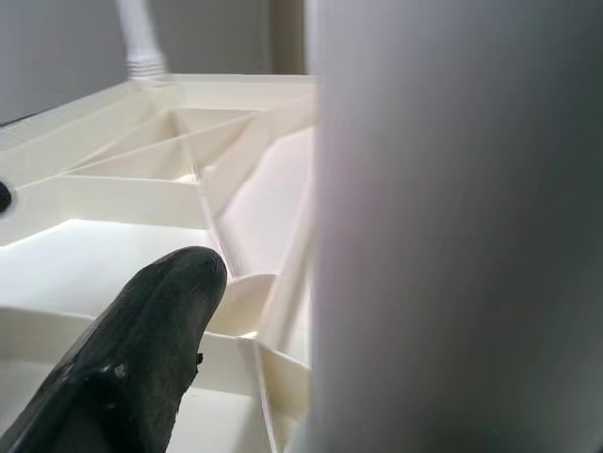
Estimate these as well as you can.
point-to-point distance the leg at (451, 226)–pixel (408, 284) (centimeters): 1.2
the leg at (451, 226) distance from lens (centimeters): 5.3
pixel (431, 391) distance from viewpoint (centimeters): 6.2
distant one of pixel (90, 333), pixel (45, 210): pixel (45, 210)
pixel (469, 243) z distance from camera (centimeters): 5.3
